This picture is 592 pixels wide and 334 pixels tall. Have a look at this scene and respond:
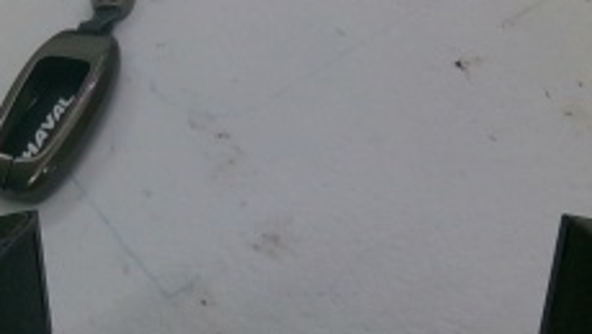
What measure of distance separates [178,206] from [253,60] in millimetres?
87

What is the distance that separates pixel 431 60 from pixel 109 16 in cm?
15.4

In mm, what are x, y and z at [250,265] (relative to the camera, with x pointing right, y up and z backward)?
(-16, -35, -195)

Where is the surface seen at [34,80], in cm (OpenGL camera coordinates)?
(-11.1, 3.7, -22.9)

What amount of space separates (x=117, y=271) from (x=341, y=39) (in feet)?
0.503

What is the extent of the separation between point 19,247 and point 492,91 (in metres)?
0.220

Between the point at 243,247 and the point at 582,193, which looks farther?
the point at 582,193

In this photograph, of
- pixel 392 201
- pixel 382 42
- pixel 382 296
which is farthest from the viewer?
pixel 382 42

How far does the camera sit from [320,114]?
0.795 ft

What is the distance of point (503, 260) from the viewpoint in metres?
0.203

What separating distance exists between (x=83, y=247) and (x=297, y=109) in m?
0.106

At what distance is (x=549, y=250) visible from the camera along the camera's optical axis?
20.6cm

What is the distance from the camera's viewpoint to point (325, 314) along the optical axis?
18.5cm

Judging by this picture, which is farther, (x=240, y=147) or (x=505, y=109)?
(x=505, y=109)

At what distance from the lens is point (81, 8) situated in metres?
0.283

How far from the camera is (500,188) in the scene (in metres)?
0.223

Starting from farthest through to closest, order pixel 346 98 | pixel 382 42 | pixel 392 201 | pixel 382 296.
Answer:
1. pixel 382 42
2. pixel 346 98
3. pixel 392 201
4. pixel 382 296

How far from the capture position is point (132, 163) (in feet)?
0.727

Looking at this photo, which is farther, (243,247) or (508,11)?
(508,11)

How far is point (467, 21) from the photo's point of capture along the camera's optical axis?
28.6 cm

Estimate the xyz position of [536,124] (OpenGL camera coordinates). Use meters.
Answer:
(0.099, 0.017, -0.245)

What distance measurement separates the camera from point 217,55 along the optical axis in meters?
0.264

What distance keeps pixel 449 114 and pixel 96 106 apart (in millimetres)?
148
